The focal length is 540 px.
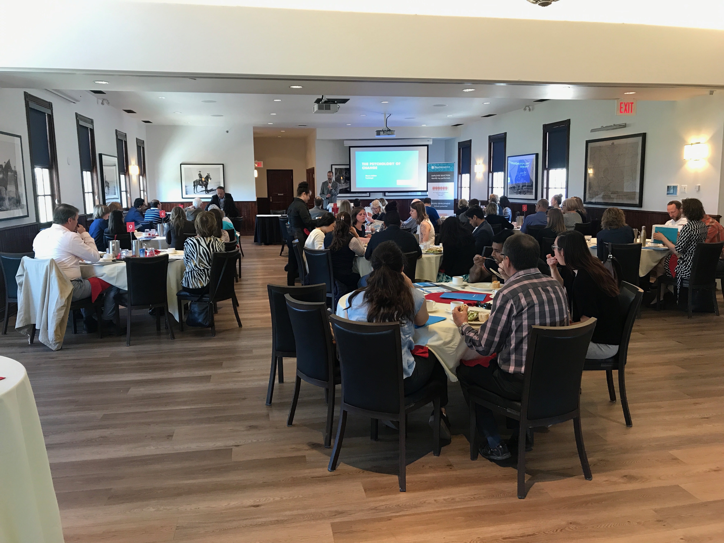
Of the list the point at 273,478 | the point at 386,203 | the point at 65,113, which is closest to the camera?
the point at 273,478

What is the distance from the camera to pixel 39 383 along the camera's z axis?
4.38 m

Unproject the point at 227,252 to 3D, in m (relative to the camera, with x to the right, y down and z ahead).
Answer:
(-1.37, -0.19, 5.56)

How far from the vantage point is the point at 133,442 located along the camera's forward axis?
11.0 feet

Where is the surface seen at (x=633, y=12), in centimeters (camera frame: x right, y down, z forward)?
(311, -296, 623)

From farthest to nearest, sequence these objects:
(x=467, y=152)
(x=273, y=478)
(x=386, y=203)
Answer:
(x=467, y=152) → (x=386, y=203) → (x=273, y=478)

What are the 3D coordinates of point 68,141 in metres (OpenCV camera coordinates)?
(-4.86, -2.16, 9.02)

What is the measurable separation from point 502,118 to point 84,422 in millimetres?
13063

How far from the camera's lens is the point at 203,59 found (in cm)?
564

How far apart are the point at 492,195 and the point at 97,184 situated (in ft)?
25.5

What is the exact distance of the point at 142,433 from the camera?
3.49 metres

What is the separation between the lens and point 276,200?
68.3 feet

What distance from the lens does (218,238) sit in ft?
19.2

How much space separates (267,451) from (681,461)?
238 cm

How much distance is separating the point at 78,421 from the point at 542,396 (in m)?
2.99

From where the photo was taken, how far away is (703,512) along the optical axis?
260 centimetres

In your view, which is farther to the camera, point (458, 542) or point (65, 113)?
point (65, 113)

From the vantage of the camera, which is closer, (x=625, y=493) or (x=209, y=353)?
(x=625, y=493)

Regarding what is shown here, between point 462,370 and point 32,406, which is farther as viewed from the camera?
point 462,370

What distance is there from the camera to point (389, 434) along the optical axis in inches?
136

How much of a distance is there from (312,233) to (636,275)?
12.4ft

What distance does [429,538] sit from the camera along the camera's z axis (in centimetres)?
243

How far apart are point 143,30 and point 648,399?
18.5ft
